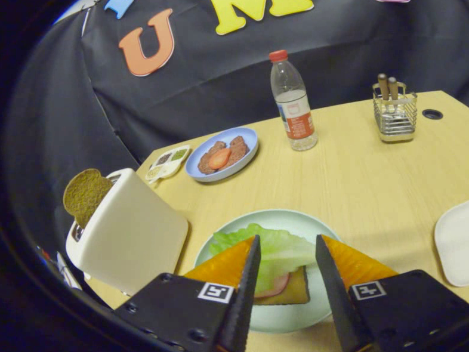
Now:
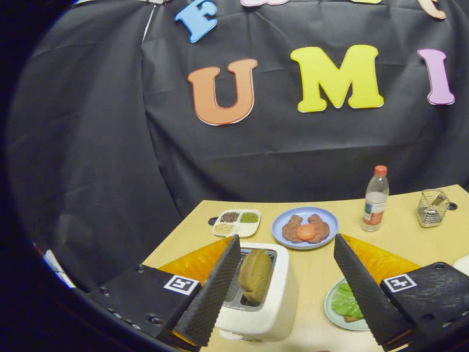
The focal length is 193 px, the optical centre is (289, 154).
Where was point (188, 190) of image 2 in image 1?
[145, 146]
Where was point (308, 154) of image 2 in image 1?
[236, 76]
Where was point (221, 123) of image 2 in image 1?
[151, 70]
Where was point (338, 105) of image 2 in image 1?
[259, 17]
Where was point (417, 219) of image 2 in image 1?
[375, 130]
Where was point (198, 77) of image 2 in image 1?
[126, 42]
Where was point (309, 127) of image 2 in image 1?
[234, 45]
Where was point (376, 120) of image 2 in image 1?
[309, 23]
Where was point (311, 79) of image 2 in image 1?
[223, 4]
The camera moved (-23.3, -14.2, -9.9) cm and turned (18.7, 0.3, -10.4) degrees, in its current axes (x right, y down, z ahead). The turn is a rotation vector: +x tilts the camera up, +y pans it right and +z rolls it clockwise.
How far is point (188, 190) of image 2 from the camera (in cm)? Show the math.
Match in image 1: (145, 146)
Lens distortion: too large to triangulate
Depth by eye ≈ 87.2 cm
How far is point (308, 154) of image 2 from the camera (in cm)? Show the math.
Match in image 1: (236, 76)
Lens distortion: too large to triangulate
Depth by eye ≈ 81.0 cm
